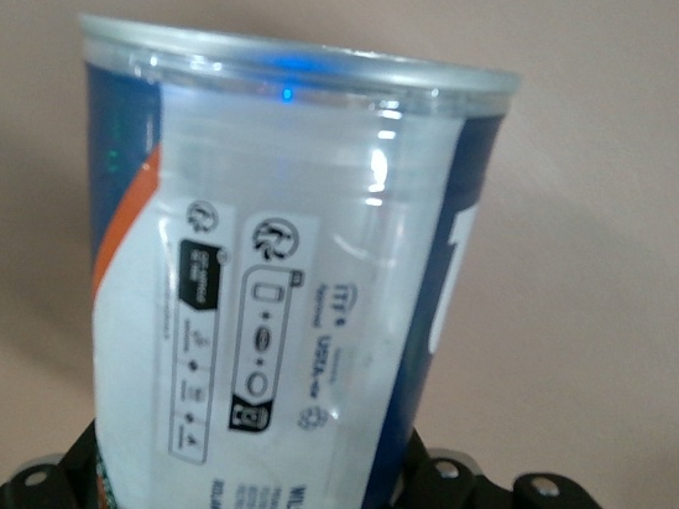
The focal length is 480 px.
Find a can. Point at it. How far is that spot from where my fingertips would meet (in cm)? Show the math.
Where the fingertips would meet: pixel (254, 410), depth: about 16.4 cm
Can: pixel (287, 187), depth: about 7.6 cm
Forward = object depth - fingertip depth = 7.6 - 16.4 = -8.8 cm
Right of the fingertips: about 1.1 cm
Down from the fingertips: about -6.7 cm
Distance = sqrt(forward^2 + right^2 + down^2) = sqrt((-8.8)^2 + 1.1^2 + (-6.7)^2) = 11.1 cm
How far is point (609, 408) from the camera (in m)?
0.24
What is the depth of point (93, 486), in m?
0.12
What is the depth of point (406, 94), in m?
0.09
